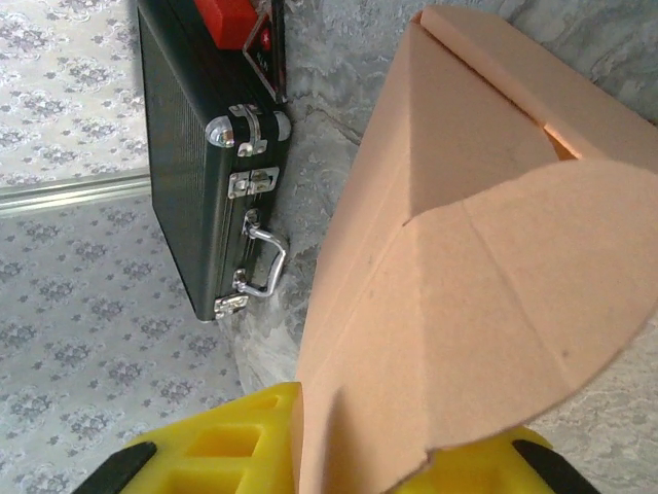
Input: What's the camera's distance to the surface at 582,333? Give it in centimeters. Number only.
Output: 4.4
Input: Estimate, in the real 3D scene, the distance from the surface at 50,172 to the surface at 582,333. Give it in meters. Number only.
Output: 0.857
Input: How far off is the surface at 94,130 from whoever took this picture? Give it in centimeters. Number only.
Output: 66.6
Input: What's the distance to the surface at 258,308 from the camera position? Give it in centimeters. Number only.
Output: 49.1
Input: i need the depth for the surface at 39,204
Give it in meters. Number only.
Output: 0.723
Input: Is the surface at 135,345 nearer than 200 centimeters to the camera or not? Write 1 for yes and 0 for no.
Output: 1
